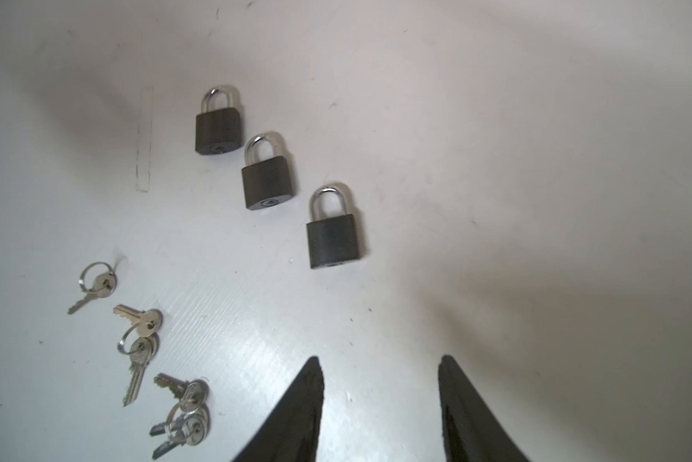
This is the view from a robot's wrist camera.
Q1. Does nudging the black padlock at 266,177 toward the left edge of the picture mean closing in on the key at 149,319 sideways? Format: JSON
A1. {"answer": "yes"}

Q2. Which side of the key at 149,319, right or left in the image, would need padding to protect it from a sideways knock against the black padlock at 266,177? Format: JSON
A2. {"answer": "right"}

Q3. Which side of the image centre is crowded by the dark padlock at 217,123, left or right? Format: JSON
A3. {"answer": "left"}

